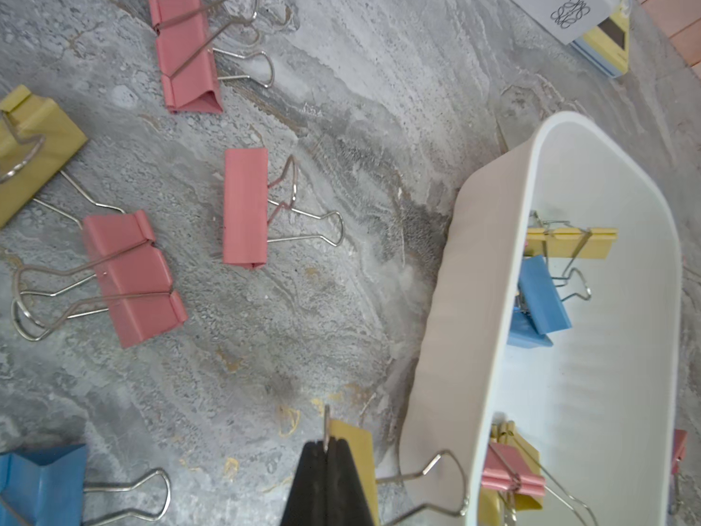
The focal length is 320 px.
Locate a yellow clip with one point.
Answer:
(360, 453)

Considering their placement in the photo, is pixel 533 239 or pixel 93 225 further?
pixel 533 239

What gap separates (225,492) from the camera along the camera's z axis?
5.65 inches

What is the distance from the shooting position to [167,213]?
14.4 cm

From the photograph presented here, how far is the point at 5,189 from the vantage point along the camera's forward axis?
10.8 cm

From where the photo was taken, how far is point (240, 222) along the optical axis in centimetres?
13.8

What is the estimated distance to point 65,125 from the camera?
118 millimetres

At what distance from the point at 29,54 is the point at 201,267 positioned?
0.108 meters

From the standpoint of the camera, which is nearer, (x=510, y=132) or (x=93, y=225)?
(x=93, y=225)

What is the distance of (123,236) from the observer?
4.88 inches

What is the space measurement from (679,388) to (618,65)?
0.317 m

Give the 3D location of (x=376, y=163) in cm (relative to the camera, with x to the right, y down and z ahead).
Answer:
(1.5, -5.8, 20.4)

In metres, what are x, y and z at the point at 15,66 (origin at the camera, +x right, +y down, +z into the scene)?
(-0.140, -0.077, 0.123)

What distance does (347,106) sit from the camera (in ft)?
0.651

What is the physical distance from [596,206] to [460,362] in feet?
0.557

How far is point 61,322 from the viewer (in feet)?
0.392

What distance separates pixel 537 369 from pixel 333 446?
0.736 feet

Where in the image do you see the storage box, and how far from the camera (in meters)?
(458, 325), 0.171 meters

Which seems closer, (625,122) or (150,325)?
(150,325)
